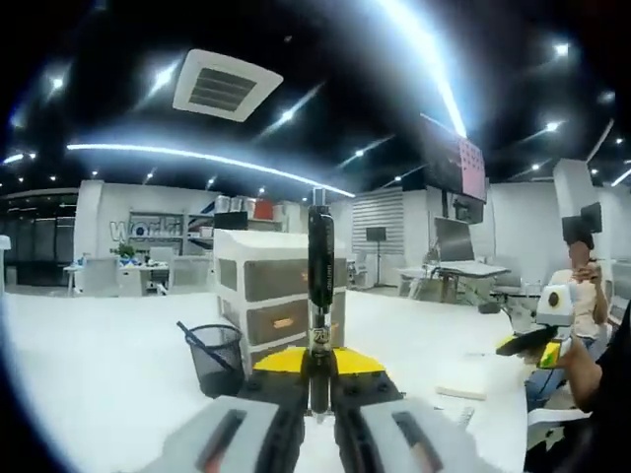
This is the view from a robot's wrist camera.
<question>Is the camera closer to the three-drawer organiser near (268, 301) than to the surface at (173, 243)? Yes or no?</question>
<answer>Yes</answer>
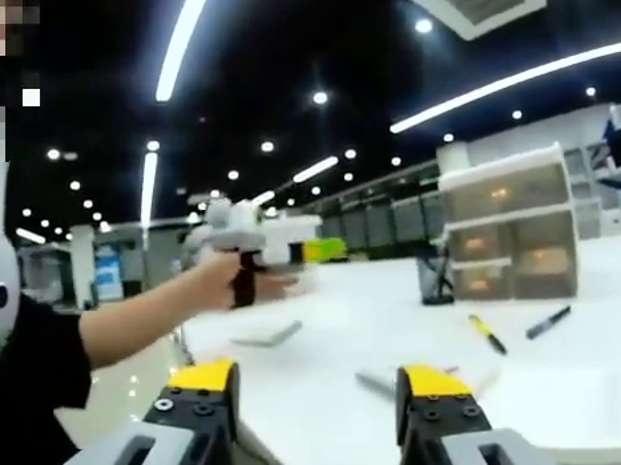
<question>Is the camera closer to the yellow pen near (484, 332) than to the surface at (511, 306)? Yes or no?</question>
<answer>Yes</answer>
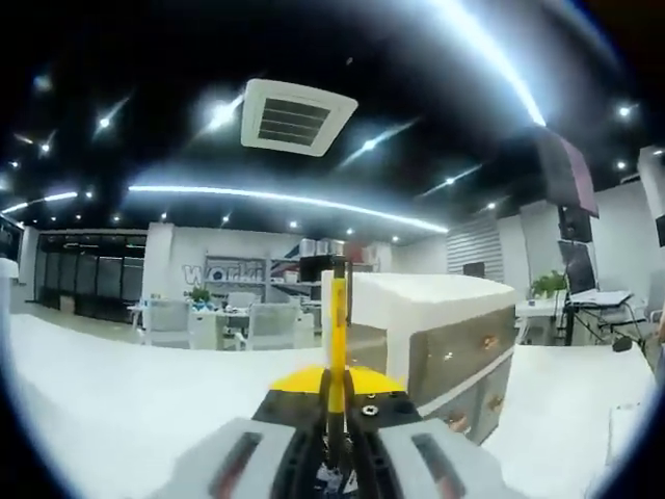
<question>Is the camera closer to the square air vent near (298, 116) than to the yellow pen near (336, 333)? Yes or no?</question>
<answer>No</answer>
